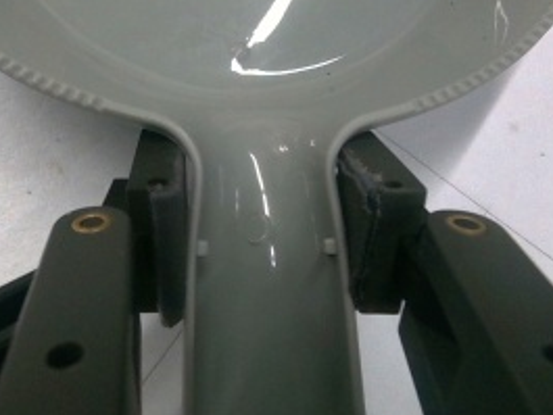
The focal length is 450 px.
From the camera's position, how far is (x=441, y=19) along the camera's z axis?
0.12 metres

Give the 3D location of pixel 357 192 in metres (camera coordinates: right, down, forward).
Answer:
(0.015, -0.003, 0.088)

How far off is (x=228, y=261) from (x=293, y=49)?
6.0cm

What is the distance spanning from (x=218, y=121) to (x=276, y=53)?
0.089 feet

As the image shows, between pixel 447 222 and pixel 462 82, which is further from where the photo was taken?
pixel 462 82

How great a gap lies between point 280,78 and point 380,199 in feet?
0.17

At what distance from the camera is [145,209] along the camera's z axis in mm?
79

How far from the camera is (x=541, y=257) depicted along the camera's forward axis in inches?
5.03

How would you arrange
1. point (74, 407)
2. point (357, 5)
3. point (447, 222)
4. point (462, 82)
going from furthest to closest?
point (357, 5) > point (462, 82) > point (447, 222) > point (74, 407)

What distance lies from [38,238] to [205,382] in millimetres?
56

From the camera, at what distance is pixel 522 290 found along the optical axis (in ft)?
0.22

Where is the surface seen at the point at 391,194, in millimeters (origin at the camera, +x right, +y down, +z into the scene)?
(19, -2, 80)

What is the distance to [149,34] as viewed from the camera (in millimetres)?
112

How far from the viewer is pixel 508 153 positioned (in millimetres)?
131

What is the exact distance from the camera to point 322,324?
3.50 inches

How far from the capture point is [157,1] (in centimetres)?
11.4

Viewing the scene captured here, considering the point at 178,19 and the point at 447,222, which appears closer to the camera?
the point at 447,222

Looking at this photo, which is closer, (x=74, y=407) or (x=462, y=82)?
(x=74, y=407)

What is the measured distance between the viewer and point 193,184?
0.09 m

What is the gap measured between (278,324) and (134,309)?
3.2 cm

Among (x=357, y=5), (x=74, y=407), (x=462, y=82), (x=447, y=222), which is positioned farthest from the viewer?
(x=357, y=5)

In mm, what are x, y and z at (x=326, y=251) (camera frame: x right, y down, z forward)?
(10, 9, 92)

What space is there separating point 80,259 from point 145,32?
0.231ft
